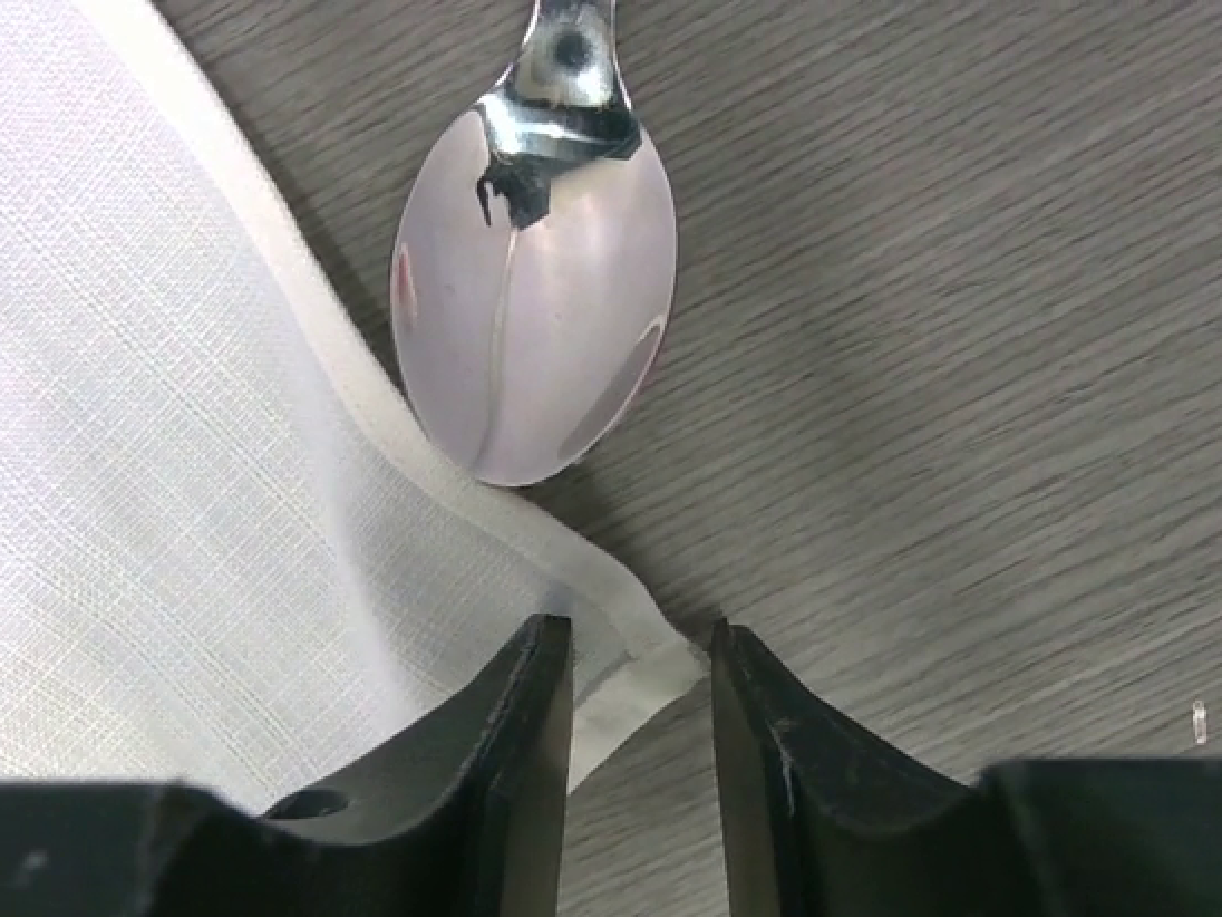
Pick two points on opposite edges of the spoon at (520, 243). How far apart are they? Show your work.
Actual size ≈ 3.9 cm
Edges: (398, 243), (674, 243)
Apparent size = 674 - 398 = 276 px
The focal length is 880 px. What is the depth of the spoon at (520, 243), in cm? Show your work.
Depth = focal length · actual size / apparent size = 880 · 3.9 / 276 = 12.4 cm
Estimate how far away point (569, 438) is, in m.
0.12
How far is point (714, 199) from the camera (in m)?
0.14
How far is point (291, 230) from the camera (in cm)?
13.7
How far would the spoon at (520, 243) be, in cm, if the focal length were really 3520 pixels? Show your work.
Depth = focal length · actual size / apparent size = 3520 · 3.9 / 276 = 49.7 cm
